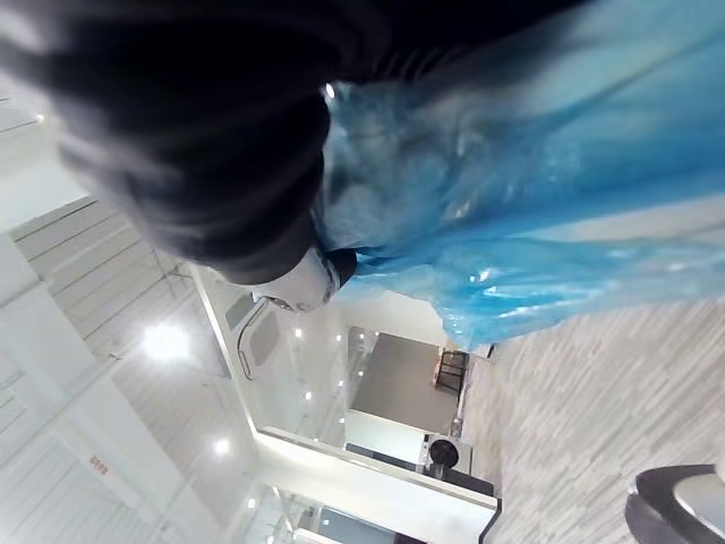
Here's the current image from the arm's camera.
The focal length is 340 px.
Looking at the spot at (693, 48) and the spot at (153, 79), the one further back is the spot at (693, 48).
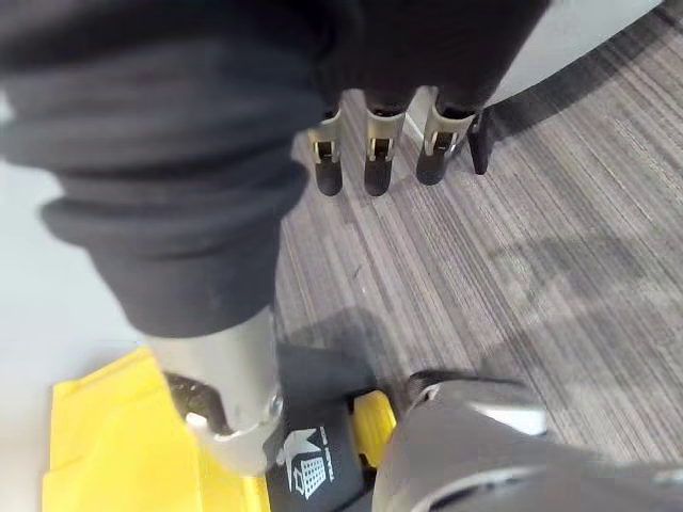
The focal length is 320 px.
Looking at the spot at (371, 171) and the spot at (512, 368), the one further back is the spot at (512, 368).
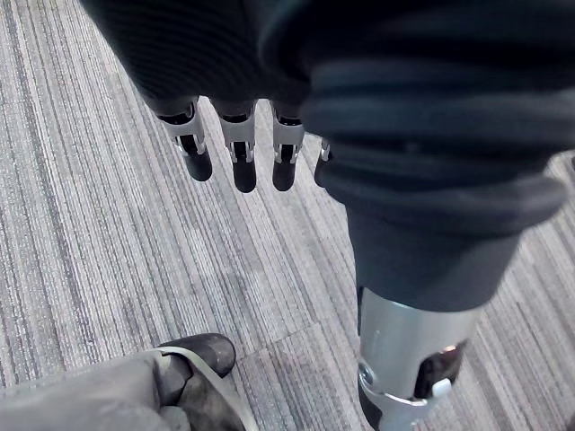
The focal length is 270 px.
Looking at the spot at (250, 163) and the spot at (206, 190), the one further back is the spot at (206, 190).
